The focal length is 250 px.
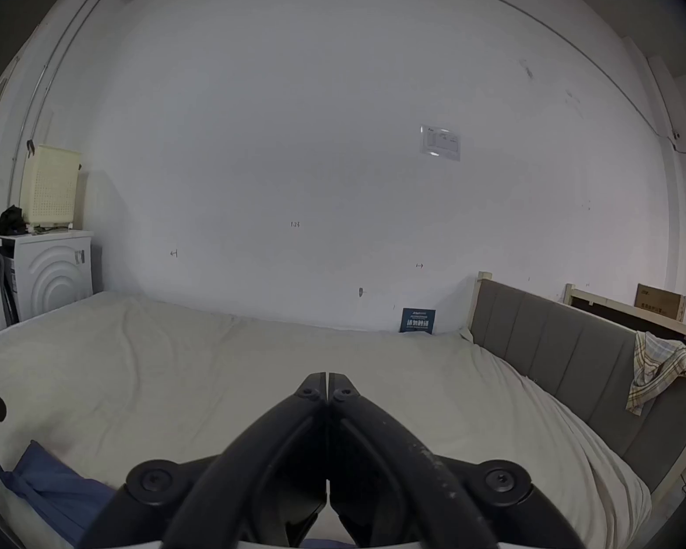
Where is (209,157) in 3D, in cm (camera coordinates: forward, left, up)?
(103.5, 66.0, 58.1)

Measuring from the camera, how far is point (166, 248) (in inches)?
42.89

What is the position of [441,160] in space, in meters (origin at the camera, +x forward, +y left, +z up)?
(1.098, -0.496, 0.561)

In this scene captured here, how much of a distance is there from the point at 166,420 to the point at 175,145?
1.28m

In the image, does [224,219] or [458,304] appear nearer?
[224,219]

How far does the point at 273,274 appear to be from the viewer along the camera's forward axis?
1139 millimetres

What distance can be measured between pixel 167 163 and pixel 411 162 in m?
1.27

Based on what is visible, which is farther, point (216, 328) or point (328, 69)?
point (328, 69)

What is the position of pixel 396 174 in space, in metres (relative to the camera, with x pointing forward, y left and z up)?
(1.100, -0.255, 0.468)

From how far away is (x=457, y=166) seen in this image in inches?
43.52

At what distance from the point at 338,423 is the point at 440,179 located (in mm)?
1254

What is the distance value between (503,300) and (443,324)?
0.38m

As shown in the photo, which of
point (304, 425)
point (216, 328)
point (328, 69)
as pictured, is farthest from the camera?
point (328, 69)

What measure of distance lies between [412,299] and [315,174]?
0.75m

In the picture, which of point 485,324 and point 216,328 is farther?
point 485,324

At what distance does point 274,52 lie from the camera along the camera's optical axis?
94.9 cm

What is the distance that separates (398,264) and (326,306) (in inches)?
15.61

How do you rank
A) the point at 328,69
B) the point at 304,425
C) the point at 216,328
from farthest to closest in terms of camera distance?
the point at 328,69
the point at 216,328
the point at 304,425

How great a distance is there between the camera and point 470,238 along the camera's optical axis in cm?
116.3

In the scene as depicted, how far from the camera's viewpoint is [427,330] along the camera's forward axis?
1221 mm

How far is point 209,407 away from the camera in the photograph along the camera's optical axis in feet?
1.55

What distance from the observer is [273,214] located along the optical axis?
3.604 feet

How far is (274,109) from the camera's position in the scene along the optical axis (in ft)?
3.33
